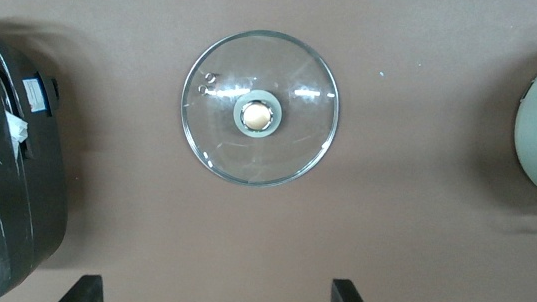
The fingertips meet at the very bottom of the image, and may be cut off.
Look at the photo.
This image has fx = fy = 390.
Relative to the end effector, the lid seen at x=260, y=99 falls on the right.
The end-effector-frame vertical offset from the gripper line to the lid seen at x=260, y=99 comes out to 4 inches up.
The axial distance from the jaws to the lid seen at x=260, y=99 is 16 inches.
